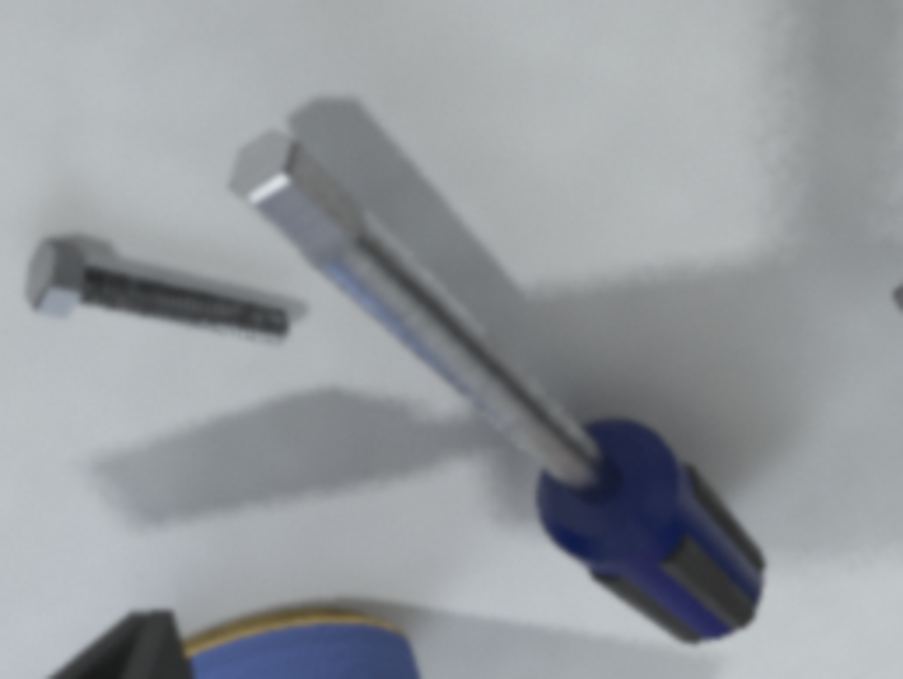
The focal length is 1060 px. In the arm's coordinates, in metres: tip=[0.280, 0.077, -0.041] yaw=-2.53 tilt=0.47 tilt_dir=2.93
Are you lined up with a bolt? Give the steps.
Bolt: pixel (145, 295)
Where the gripper would land: (458, 384)
Offset right in the picture ≈ -0.027 m
Offset up in the picture ≈ 0.013 m
Picture right, in the arm's axes = (cos(yaw), sin(yaw)) = (cos(-2.53), sin(-2.53)) = (-0.819, -0.574)
Picture up, in the arm's axes = (-sin(yaw), cos(yaw)) = (0.574, -0.819)
Move = offset right * picture right + offset up * picture up = -0.027 * (-0.819, -0.574) + 0.013 * (0.574, -0.819) = (0.030, 0.005) m
Target = tip + move = (0.280, 0.077) + (0.030, 0.005) = (0.310, 0.082) m
Length of the move = sqrt(0.030^2 + 0.005^2) = 0.030 m
Lined up (within 0.02 m)? 0.030 >= 0.02, so no
